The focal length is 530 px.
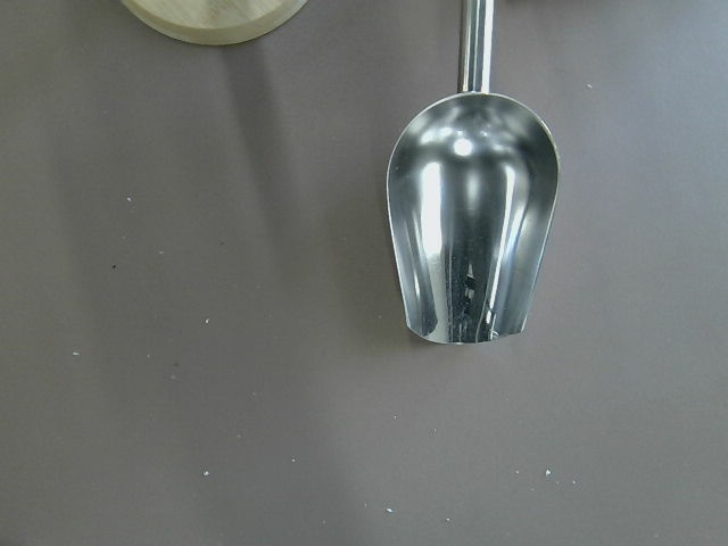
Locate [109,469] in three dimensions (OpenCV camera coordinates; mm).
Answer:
(-162, 126, 334)

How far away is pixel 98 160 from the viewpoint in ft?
1.10

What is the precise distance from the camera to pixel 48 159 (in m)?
0.34

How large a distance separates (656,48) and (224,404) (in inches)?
14.21

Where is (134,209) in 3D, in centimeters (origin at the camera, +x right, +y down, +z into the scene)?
(-14.7, -3.9, 33.6)

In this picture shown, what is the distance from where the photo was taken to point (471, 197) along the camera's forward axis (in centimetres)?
31.2

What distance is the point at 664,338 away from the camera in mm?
338

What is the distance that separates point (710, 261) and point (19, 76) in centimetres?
46.1

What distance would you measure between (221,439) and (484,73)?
0.889 feet

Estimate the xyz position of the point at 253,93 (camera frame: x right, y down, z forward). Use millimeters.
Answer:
(-72, -114, 338)

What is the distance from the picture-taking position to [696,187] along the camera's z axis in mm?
339

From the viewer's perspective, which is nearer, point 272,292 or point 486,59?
point 486,59

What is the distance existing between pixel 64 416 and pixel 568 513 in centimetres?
32.7

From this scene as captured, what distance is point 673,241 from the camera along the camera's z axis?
1.110 ft

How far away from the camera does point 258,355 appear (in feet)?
1.10

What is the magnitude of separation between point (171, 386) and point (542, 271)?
24.8cm

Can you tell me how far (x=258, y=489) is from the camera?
334mm

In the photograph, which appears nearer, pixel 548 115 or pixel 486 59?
pixel 486 59

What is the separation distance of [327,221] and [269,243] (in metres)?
0.04

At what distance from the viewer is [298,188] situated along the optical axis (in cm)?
33.7
